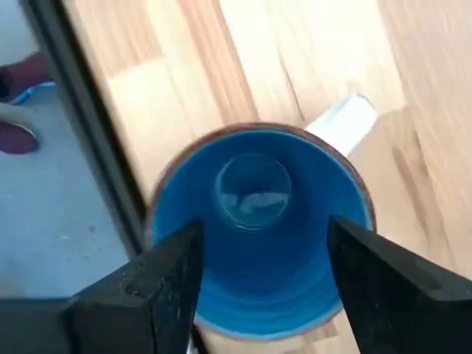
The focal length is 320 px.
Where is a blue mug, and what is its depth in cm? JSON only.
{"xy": [260, 180], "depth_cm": 18.3}
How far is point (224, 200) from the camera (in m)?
0.18
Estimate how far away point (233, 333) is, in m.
0.12
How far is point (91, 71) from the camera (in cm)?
21.9
